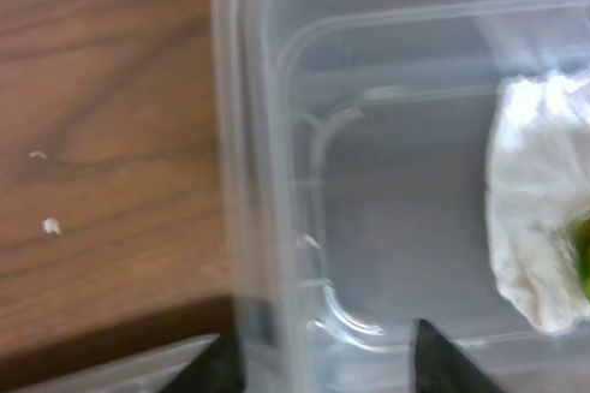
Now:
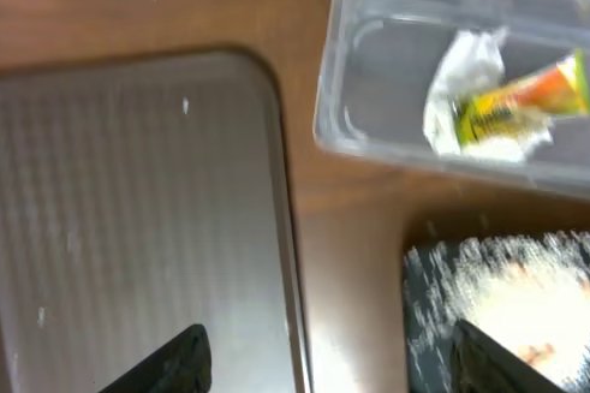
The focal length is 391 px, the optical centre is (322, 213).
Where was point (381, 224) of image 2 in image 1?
out of view
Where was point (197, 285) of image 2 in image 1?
out of view
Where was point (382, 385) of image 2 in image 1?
out of view
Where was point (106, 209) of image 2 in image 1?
out of view
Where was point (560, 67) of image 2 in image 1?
out of view
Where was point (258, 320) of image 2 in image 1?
out of view
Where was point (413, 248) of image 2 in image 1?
out of view
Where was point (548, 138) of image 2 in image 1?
out of view
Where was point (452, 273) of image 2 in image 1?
out of view
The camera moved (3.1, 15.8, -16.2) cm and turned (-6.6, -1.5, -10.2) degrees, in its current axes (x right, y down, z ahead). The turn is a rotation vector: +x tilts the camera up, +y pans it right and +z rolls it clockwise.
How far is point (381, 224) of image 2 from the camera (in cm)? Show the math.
Match in image 1: out of view, so can't triangulate
Depth by eye ≈ 36.0 cm
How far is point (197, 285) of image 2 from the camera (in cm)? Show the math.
Match in image 1: out of view, so can't triangulate
Depth by eye ≈ 36.5 cm
